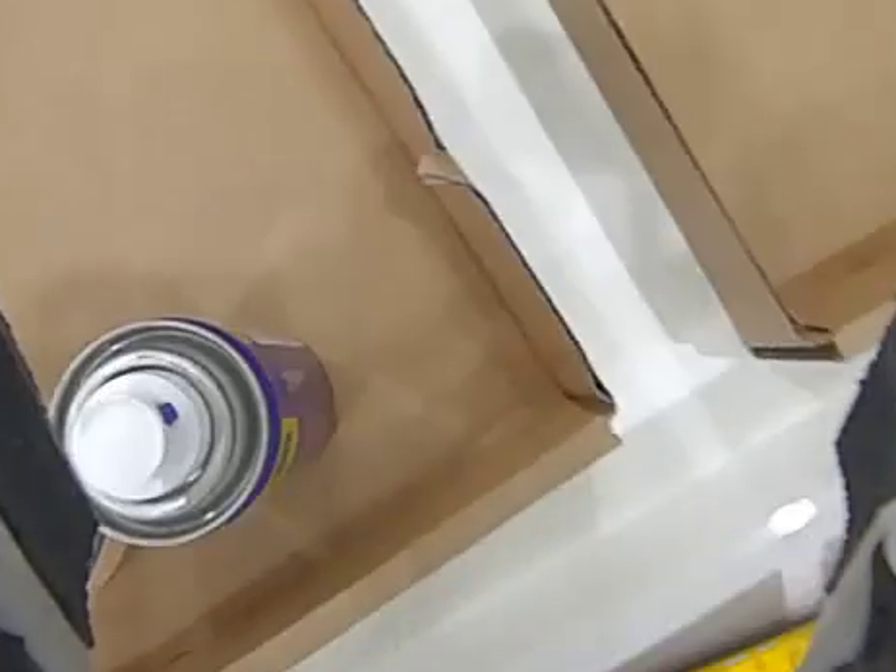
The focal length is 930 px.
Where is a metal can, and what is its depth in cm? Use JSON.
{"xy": [177, 421], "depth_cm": 17.1}
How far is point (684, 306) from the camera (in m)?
0.276
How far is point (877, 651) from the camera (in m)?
0.080
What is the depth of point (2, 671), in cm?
7.8
